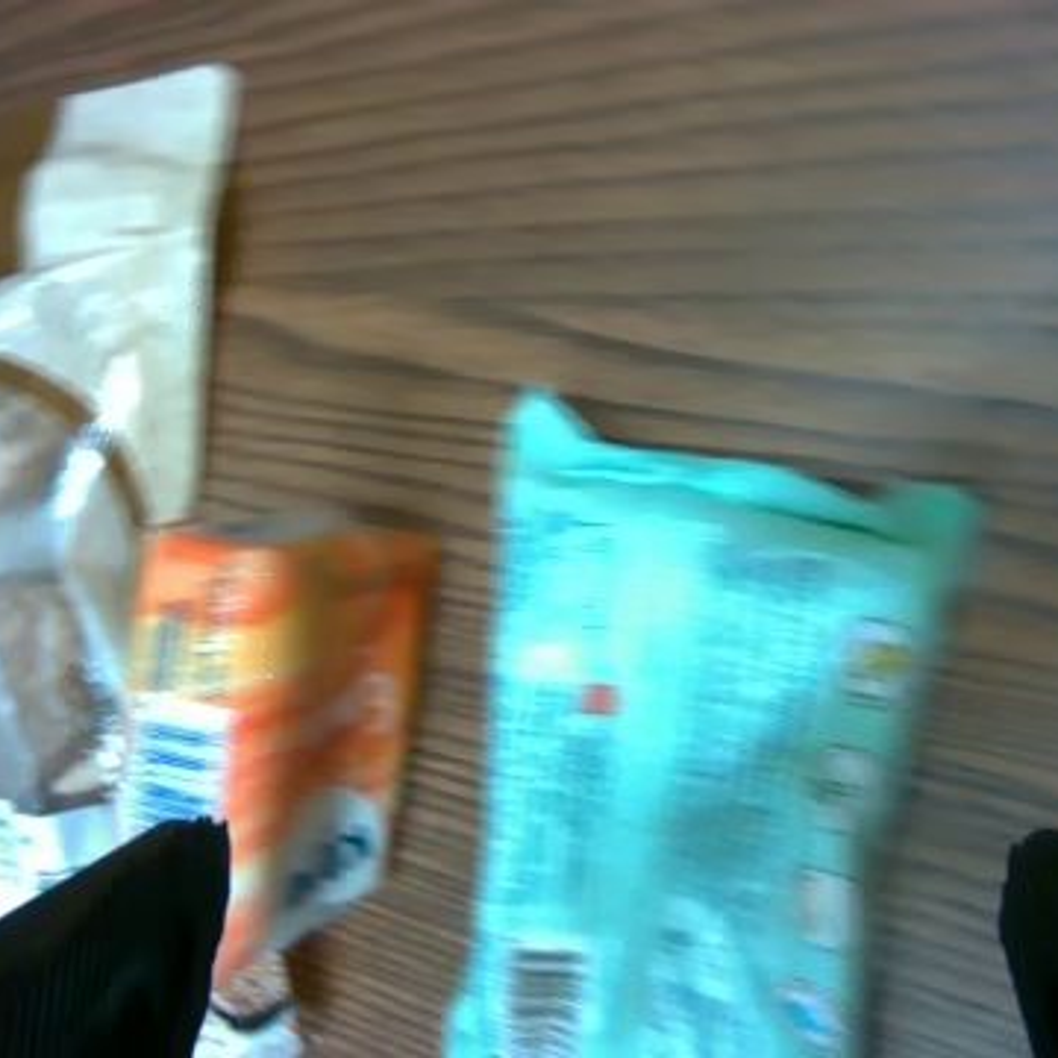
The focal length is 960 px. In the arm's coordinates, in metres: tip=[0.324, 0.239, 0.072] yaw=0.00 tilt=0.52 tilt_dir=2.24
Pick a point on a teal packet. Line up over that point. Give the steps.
Teal packet: at (724, 592)
Going straight down, the gripper lands at: (742, 743)
Error right in the image ~ -0.002 m
Error up in the image ~ 0.023 m
Image right, in the arm's axes = (cos(yaw), sin(yaw)) = (cos(0.00), sin(0.00)) = (1.000, 0.000)
Image up, in the arm's axes = (-sin(yaw), cos(yaw)) = (0.000, 1.000)
Move = error right * image right + error up * image up = -0.002 * (1.000, 0.000) + 0.023 * (0.000, 1.000) = (-0.002, 0.023) m
Goal = tip + move = (0.324, 0.239) + (-0.002, 0.023) = (0.322, 0.262) m
Distance to move = sqrt((-0.002)**2 + 0.023**2) = 0.023 m
Lined up before the move (within 0.02 m)? 0.023 >= 0.02, so no
